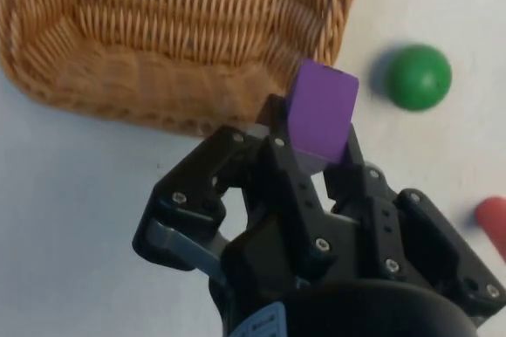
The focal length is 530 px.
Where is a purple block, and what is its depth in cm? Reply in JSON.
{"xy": [323, 96], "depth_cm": 22.0}
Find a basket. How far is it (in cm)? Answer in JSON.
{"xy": [190, 65], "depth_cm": 36.4}
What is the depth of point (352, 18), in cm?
36.3
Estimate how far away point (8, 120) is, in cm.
40.4
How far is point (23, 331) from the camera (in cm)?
51.3
